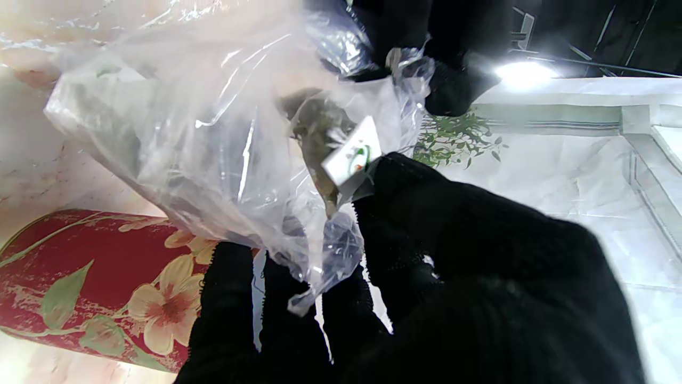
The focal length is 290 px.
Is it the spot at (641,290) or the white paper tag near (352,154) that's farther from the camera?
spot at (641,290)
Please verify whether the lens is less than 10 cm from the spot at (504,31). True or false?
False.
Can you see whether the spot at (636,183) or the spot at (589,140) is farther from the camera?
spot at (589,140)
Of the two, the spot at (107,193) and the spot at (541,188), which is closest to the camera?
spot at (107,193)
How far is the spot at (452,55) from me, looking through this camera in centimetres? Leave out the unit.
14.0
